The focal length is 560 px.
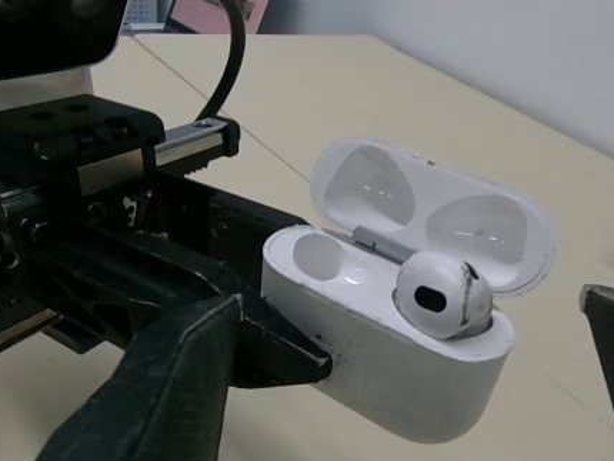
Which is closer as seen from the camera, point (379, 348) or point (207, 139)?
point (379, 348)

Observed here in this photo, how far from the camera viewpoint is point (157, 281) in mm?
123

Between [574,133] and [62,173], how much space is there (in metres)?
0.733

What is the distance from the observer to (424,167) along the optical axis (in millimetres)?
112

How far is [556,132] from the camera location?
0.727 meters

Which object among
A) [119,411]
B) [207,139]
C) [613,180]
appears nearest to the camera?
[119,411]

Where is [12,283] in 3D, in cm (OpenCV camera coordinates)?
(-7.1, 1.3, 14.5)

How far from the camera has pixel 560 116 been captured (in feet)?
2.445

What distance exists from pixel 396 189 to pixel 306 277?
2.8cm

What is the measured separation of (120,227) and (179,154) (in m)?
0.037

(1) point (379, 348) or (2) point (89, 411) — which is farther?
(1) point (379, 348)

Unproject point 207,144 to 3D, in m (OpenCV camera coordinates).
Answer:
(-0.033, -0.028, 0.194)

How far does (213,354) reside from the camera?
0.085m

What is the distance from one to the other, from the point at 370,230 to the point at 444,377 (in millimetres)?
38

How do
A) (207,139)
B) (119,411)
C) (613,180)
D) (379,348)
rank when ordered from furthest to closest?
(613,180), (207,139), (379,348), (119,411)

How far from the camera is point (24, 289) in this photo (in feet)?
0.470

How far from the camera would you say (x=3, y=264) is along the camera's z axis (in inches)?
5.68

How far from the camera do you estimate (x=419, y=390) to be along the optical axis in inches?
3.84

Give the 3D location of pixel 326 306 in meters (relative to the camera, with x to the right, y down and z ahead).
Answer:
(0.003, 0.014, 0.103)

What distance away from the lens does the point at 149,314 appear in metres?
0.113

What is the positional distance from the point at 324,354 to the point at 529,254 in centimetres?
4.2

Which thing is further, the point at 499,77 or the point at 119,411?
the point at 499,77
